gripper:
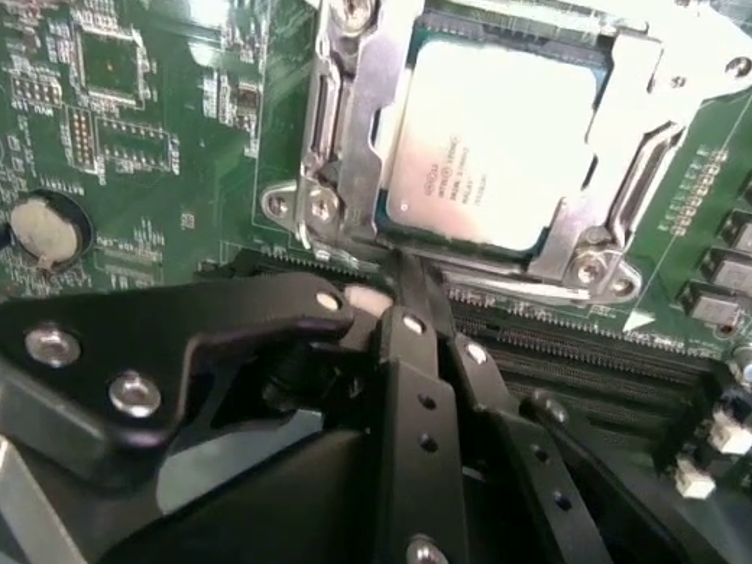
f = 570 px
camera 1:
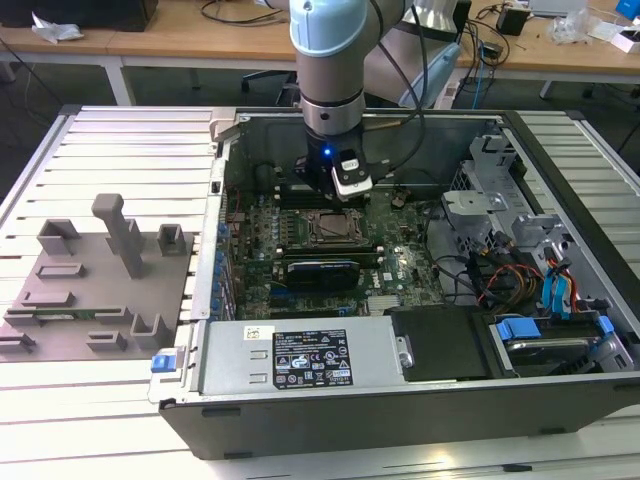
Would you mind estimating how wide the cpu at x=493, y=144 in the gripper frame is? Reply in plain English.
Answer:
Close to 4.4cm.
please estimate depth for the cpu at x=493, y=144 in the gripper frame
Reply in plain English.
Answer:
About 13.0cm from the camera.
